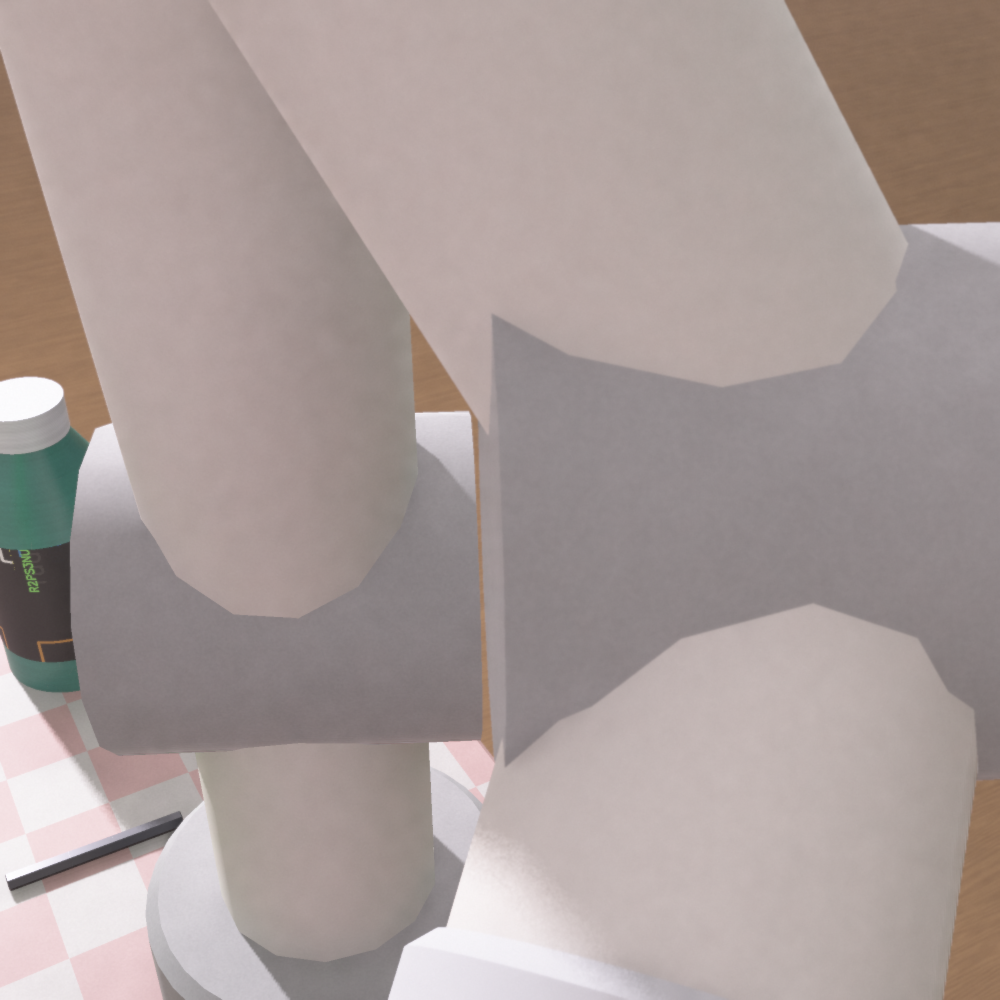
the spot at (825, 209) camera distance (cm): 15.4
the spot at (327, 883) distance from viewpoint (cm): 33.5
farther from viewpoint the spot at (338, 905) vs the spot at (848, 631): spot at (338, 905)
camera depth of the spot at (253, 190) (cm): 19.9
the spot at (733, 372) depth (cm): 15.2
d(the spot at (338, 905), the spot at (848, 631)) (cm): 22.5
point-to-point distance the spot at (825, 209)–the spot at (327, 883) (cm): 23.9
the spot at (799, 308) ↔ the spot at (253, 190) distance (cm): 9.0
